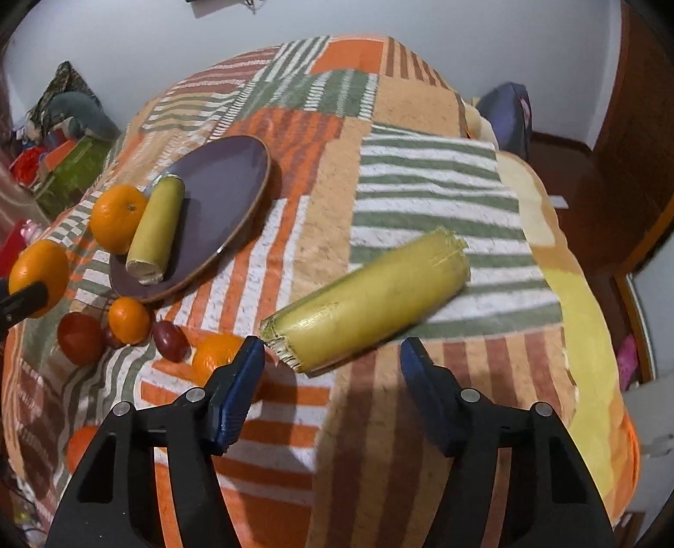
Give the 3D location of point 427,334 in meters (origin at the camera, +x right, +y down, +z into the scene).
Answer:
(0.048, 0.032, 0.134)

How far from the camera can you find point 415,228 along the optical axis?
0.548 ft

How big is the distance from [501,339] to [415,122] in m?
0.288

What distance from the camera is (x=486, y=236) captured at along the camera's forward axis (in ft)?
0.529

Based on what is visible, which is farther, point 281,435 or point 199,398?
point 281,435

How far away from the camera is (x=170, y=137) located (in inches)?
12.69

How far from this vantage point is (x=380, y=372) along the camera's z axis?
127 mm

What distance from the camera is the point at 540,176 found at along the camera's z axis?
3.349 ft

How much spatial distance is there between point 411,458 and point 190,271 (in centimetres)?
16.6

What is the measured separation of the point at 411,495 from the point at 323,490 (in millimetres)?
38

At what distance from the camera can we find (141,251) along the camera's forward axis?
0.519 ft

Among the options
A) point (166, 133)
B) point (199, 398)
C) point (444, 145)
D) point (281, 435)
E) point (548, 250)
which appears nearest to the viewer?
point (199, 398)

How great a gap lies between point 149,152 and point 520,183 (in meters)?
0.477

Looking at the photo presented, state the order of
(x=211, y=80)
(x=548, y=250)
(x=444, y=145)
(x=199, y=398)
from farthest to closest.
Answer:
(x=211, y=80)
(x=444, y=145)
(x=548, y=250)
(x=199, y=398)

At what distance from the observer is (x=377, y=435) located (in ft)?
0.328

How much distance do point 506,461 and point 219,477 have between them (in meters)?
0.140

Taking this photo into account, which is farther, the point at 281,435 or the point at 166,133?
the point at 166,133

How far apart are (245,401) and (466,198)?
184mm

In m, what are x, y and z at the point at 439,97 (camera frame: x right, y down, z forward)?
(0.148, -0.253, 0.302)

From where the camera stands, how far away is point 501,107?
86.5 cm

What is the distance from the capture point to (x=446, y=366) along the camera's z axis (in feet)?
0.401

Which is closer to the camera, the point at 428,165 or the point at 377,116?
the point at 428,165

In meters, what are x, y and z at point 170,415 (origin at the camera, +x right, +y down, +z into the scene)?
(-0.049, 0.042, 0.060)
